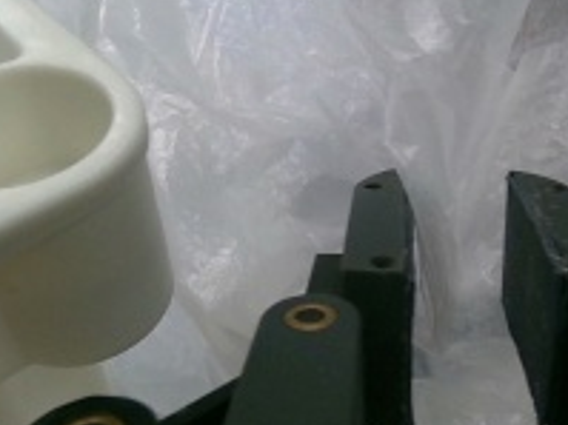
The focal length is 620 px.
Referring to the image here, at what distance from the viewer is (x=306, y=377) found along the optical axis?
6.4 centimetres

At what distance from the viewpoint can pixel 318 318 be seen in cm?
7.3

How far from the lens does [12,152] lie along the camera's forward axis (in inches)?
2.50

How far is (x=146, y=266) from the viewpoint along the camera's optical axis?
0.208ft

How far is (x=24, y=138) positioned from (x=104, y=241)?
1.4 cm

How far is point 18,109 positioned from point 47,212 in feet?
0.05

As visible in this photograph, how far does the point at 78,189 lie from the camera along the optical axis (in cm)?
5.4

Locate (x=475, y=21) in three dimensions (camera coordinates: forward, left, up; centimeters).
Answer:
(12.8, -4.1, 4.1)

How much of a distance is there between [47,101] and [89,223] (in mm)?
14

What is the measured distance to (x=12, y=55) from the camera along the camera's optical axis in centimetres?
6.7

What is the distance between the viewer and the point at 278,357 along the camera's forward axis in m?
0.07

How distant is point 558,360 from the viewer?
0.07 metres

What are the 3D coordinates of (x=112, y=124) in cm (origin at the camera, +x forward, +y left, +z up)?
(5.8, 1.5, 0.8)

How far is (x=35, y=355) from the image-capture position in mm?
64

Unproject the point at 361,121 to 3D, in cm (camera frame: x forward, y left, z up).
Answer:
(13.0, -1.6, 1.9)
